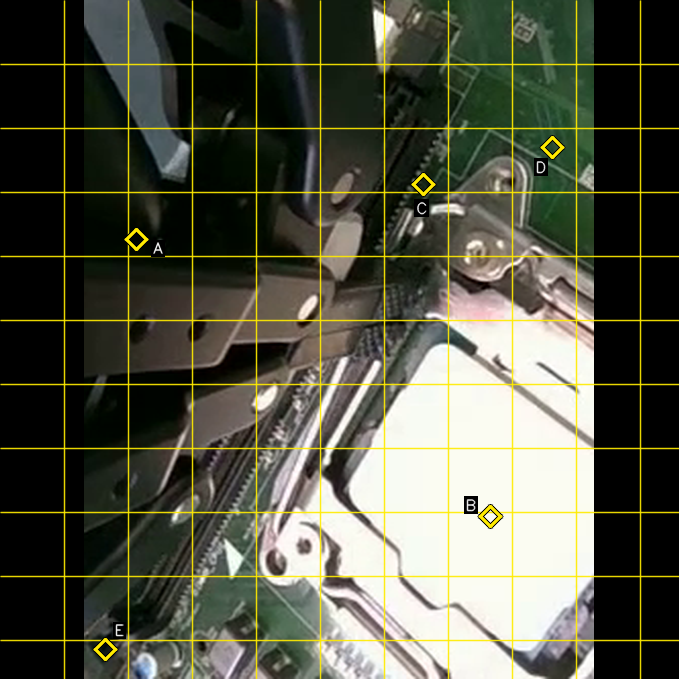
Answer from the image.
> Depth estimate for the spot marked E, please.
0.187 metres
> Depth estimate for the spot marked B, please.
0.145 metres
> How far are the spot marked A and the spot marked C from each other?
0.082 metres
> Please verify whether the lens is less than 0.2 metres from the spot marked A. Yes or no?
yes
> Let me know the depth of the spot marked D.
0.141 metres
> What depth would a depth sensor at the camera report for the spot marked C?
0.155 metres
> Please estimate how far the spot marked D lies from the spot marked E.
0.144 metres
